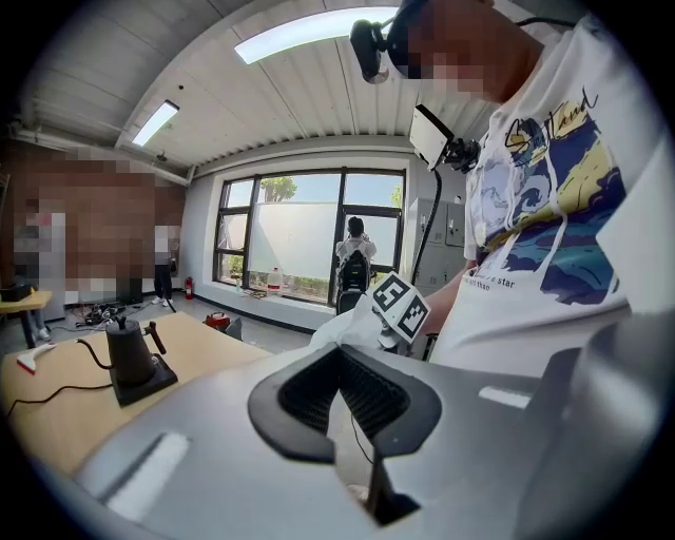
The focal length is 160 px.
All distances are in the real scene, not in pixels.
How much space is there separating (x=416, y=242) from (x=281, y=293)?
2.10 meters

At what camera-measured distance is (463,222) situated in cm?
137.8

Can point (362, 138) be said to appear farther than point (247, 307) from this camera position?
No

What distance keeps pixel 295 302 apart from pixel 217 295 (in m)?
1.64

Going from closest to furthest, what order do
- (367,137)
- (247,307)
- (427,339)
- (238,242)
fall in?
(427,339) < (367,137) < (247,307) < (238,242)

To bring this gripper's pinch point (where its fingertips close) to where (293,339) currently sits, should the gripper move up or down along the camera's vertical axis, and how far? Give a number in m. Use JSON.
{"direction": "down", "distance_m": 0.942}

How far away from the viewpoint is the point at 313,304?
243.7 centimetres

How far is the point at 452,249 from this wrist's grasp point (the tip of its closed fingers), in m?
1.78

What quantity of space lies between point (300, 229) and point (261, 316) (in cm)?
157.2

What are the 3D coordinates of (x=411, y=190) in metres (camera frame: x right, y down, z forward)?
(0.987, -1.030, 1.873)

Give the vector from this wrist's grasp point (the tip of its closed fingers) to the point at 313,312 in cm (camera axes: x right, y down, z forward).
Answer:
(-34.1, 58.4, 208.8)

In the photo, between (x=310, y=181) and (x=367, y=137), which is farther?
(x=310, y=181)

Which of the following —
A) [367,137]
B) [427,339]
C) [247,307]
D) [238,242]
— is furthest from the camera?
[238,242]

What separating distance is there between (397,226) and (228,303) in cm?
314.7

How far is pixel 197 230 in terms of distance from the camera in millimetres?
2678

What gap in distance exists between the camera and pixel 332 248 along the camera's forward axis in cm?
241.2

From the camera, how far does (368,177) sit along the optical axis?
2290 millimetres

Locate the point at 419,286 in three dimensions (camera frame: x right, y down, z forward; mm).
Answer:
(832, 187, 1505)

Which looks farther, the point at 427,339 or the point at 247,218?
the point at 247,218

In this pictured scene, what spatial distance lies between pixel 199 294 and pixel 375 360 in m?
3.97

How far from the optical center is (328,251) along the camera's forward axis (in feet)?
7.97

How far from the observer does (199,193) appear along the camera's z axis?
2.65m

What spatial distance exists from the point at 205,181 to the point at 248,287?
2.54 m

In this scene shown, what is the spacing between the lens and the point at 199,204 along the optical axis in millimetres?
2650

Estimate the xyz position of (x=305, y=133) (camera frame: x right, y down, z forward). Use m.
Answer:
(-0.466, -1.971, 1.893)

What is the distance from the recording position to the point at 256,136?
6.209ft

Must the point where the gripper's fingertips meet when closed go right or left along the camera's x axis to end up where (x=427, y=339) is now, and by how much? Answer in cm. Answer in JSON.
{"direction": "right", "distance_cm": 95.5}
